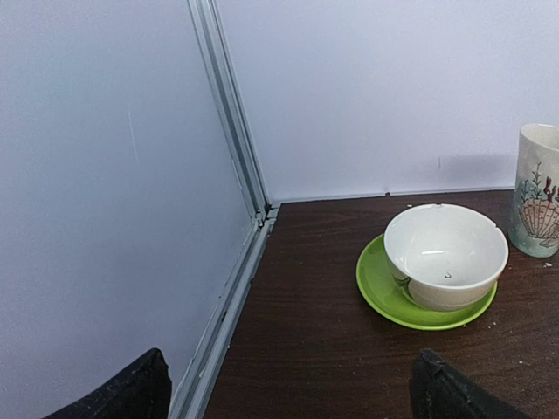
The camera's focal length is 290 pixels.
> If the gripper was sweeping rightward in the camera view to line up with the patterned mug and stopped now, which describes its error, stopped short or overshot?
Stopped short.
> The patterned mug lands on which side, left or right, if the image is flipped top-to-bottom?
Right.
